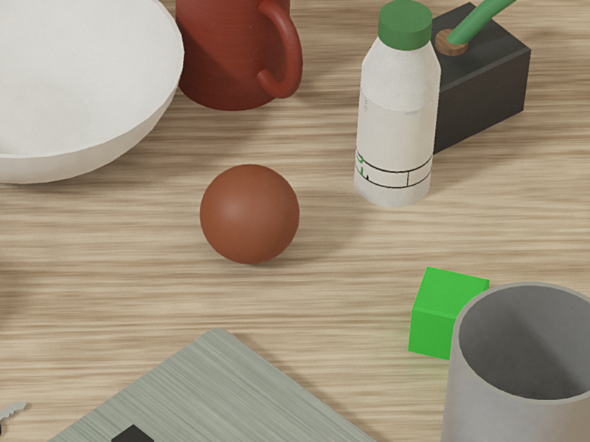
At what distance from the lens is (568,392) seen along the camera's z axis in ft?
4.118

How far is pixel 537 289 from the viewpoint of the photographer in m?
1.216

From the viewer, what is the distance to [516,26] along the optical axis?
4.964 ft

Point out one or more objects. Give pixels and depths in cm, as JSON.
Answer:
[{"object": "mug", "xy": [238, 52], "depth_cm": 141.0}, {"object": "cube", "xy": [440, 309], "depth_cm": 127.1}]

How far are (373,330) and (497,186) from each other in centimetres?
14.5

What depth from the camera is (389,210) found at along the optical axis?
138.0 centimetres

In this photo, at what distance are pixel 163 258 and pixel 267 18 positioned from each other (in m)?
0.164

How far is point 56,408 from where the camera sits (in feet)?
4.122

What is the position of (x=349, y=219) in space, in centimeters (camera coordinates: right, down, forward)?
(3.2, -0.1, 137.3)

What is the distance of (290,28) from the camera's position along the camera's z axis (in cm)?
137.8

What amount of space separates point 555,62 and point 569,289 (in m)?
0.306

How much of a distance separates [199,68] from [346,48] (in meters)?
0.112

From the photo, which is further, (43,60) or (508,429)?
(43,60)

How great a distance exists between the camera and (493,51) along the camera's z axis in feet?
4.623

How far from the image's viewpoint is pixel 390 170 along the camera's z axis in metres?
1.363

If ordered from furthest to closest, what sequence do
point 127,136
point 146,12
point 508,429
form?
1. point 146,12
2. point 127,136
3. point 508,429

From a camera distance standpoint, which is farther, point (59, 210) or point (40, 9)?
point (40, 9)

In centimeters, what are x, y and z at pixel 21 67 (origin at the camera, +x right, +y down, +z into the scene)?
(-16.9, -9.5, 145.6)
